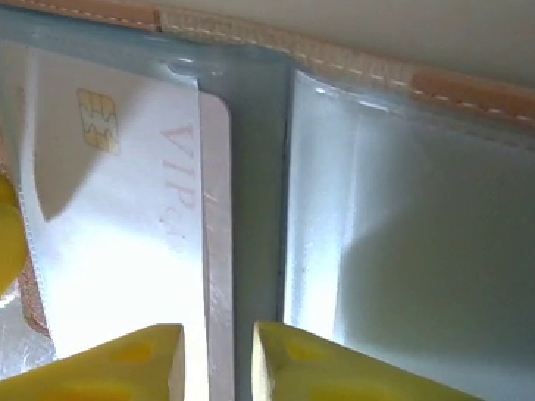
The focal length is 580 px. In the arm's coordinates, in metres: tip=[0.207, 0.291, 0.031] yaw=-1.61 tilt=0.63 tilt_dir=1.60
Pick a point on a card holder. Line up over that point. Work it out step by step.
Card holder: at (468, 229)
Where the gripper would land: (249, 319)
Gap right in the picture ≈ 0.029 m
Gap up in the picture ≈ 0.028 m
Picture right, in the arm's axes = (cos(yaw), sin(yaw)) = (cos(-1.61), sin(-1.61)) = (-0.039, -0.999)
Picture up, in the arm's axes = (-sin(yaw), cos(yaw)) = (0.999, -0.039)
Move = gap right · picture right + gap up · picture up = 0.029 · (-0.039, -0.999) + 0.028 · (0.999, -0.039) = (0.027, -0.030) m
Target = tip + move = (0.207, 0.291) + (0.027, -0.030) = (0.234, 0.261) m
Distance to move = √(0.027² + (-0.030)²) = 0.040 m
Already lined up (within 0.02 m)? 0.040 ≥ 0.02, so no
